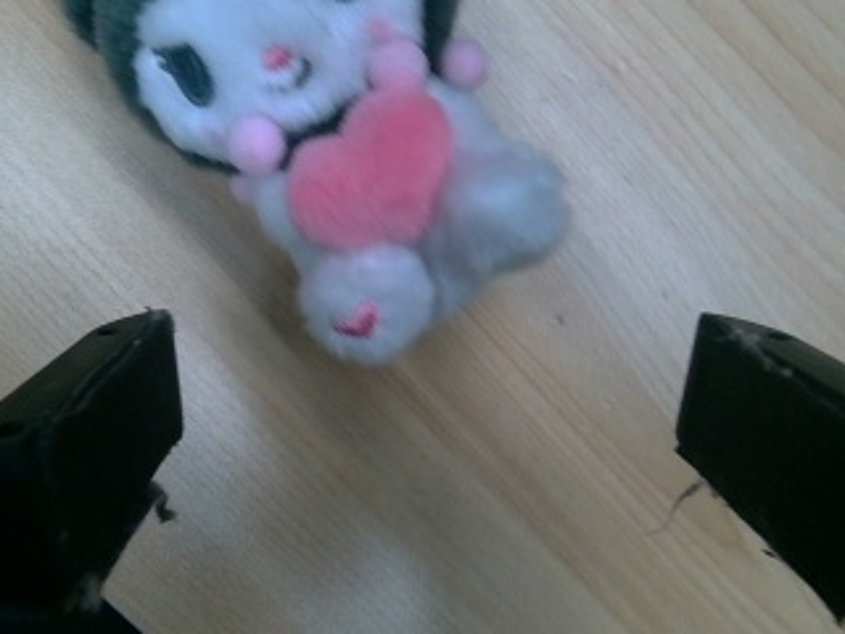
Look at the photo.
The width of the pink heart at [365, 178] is 2.7 centimeters.
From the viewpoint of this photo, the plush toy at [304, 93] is 10.0 centimeters away.
